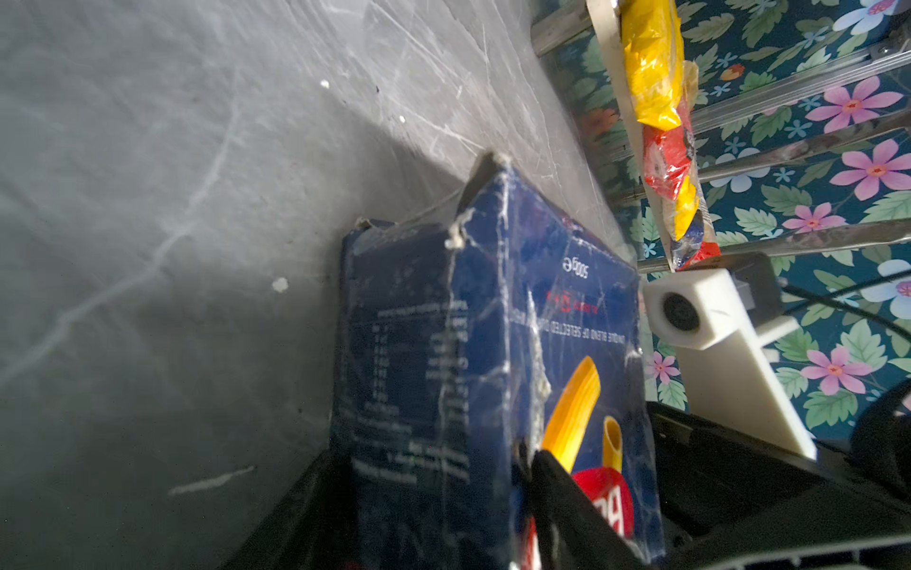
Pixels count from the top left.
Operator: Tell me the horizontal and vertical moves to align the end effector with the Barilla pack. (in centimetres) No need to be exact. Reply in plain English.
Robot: Translate 1 cm to the right and 4 cm up.
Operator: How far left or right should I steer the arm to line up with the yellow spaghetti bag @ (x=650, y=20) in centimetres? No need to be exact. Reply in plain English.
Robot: For the yellow spaghetti bag @ (x=650, y=20): 16 cm to the right.
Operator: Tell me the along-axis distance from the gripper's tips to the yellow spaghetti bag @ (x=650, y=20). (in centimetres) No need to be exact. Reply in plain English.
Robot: Looks like 24 cm.
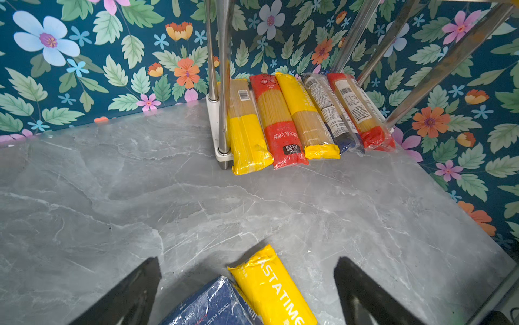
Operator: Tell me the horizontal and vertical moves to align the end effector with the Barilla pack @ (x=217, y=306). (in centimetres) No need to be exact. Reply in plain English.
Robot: Translate 5 cm to the left and 21 cm down.
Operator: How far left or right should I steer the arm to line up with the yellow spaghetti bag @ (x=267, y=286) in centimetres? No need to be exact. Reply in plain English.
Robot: For the yellow spaghetti bag @ (x=267, y=286): 3 cm to the right.
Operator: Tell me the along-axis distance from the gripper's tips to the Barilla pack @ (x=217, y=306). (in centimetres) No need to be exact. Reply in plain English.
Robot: Looks like 9 cm.
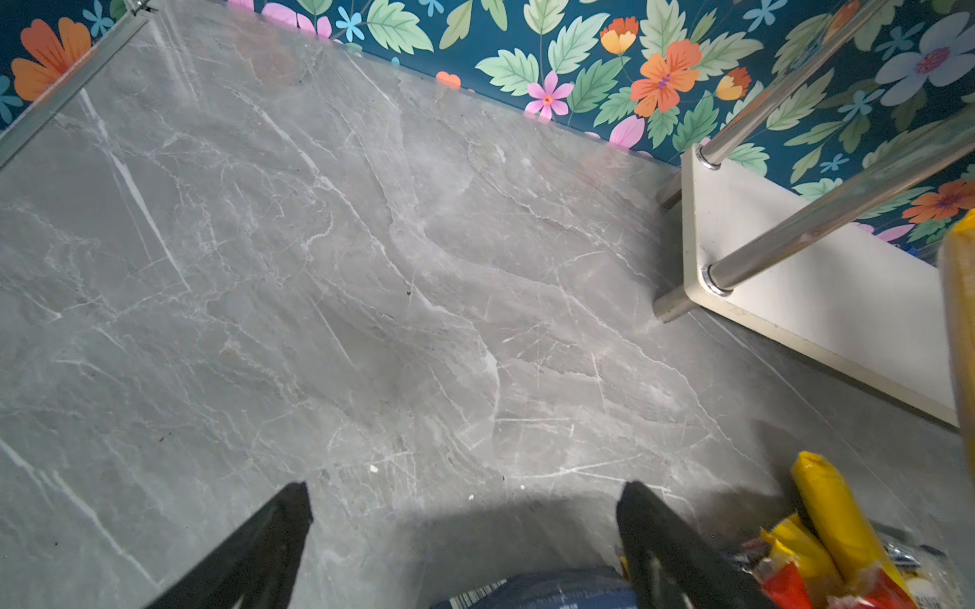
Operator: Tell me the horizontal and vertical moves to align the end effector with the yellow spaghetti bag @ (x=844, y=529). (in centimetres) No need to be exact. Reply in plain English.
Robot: Translate 28 cm to the right and 17 cm down.
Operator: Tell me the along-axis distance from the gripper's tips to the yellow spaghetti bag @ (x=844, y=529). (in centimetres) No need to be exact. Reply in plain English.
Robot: Looks like 9 cm.
